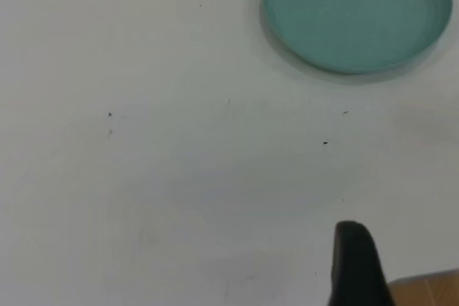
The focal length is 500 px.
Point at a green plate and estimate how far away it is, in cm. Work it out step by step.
Location: (354, 7)
Edges: (263, 8), (451, 8)
Span in the image = 451 - 263 = 188 px
Actual span: about 19.4 cm
Distance from the camera = focal length * actual span / span in the image = 500 * 19.4 / 188 = 51.6 cm
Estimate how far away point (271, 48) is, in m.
0.519
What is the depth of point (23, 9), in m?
0.549
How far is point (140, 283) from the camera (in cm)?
41.6
